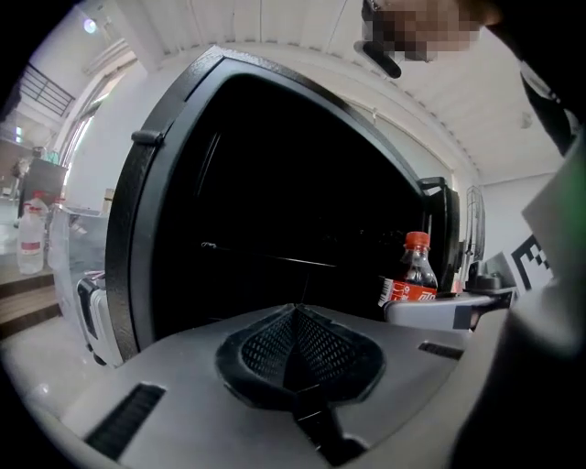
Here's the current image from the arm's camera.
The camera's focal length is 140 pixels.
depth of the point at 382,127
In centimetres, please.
Around 116.1 centimetres.

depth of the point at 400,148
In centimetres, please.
Around 119.2 centimetres.

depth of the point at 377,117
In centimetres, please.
Around 115.6 centimetres.

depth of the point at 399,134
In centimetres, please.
Around 119.7 centimetres.

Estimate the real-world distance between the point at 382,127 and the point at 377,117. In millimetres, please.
I get 150 millimetres.

